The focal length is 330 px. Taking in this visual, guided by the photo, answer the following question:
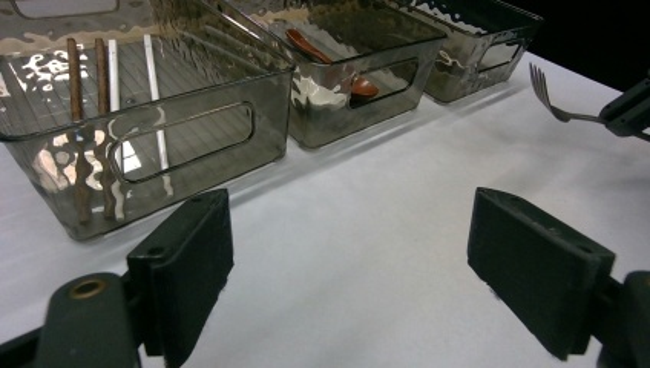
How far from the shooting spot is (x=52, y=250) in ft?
0.602

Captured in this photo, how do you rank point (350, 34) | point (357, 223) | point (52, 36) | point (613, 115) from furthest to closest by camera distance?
1. point (350, 34)
2. point (52, 36)
3. point (613, 115)
4. point (357, 223)

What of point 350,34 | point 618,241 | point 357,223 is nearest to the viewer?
point 357,223

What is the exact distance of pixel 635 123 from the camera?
261 mm

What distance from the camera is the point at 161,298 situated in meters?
0.063

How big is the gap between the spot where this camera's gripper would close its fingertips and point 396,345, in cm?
10.2

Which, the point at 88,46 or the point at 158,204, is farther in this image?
the point at 88,46

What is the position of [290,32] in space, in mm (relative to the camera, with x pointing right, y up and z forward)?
(-45, 196, 430)

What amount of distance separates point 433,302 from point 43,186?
0.212 meters

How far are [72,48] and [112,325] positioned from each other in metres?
0.383

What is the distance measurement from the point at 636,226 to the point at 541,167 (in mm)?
81

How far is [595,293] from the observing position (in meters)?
0.065

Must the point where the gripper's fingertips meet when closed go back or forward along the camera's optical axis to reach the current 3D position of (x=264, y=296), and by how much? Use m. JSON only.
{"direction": "forward", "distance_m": 0.069}

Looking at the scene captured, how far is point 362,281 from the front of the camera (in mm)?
198

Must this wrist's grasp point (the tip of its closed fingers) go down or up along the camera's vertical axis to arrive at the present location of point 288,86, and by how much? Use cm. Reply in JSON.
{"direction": "up", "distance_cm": 7.2}

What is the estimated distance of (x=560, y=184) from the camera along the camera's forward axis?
0.960 ft

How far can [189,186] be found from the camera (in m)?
0.214

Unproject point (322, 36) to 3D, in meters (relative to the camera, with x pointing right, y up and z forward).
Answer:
(-0.003, 0.194, 0.434)

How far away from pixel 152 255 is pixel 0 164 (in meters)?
0.243

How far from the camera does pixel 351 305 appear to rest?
186mm

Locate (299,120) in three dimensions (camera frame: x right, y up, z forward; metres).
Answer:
(-0.020, 0.050, 0.263)

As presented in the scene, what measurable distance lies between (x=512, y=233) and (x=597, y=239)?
23.4cm

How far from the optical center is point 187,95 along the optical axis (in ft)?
0.569

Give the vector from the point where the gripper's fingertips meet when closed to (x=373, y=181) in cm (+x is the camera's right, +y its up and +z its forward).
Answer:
(2.8, 1.0, 14.8)

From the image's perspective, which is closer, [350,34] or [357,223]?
[357,223]

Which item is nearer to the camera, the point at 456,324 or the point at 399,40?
the point at 456,324
